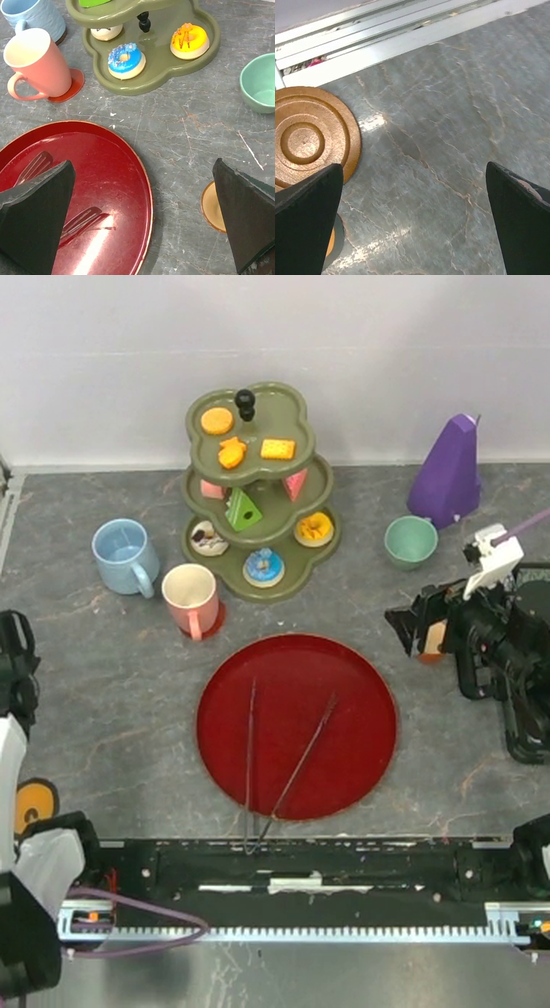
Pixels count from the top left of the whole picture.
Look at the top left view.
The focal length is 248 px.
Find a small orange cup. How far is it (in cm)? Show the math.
Position in the image: (210, 207)
Edges: (206, 187), (216, 230)
Size in the image = sqrt((216 - 206)**2 + (230 - 187)**2) = 44 px
Real size ~ 4.9 cm
Distance from the camera = focal length * real size / size in the image = 248 * 4.9 / 44 = 27.6 cm
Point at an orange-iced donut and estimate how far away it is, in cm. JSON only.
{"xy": [188, 40], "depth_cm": 43.3}
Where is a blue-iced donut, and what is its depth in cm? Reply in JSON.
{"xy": [123, 59], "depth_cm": 44.7}
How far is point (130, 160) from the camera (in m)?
0.39
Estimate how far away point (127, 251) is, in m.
0.33
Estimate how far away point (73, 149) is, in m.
0.41
